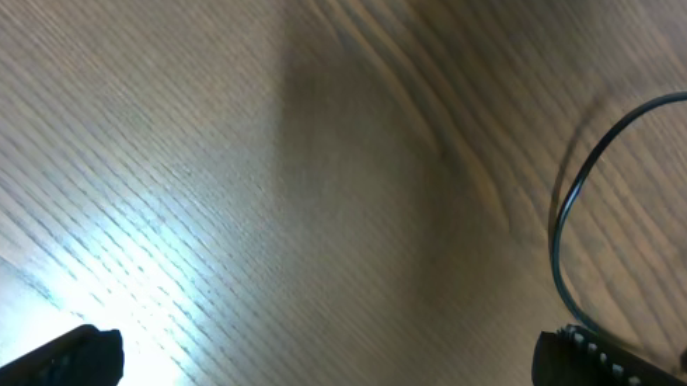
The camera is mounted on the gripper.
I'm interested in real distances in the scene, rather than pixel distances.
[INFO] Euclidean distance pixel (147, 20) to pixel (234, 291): 14.0 centimetres
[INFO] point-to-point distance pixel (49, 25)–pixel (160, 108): 6.1 centimetres
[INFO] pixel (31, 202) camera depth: 21.4 centimetres
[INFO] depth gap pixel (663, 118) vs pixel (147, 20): 5.2 centimetres
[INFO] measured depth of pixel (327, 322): 24.6 centimetres
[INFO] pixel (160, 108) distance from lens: 21.9 centimetres
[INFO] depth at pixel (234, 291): 23.6 centimetres
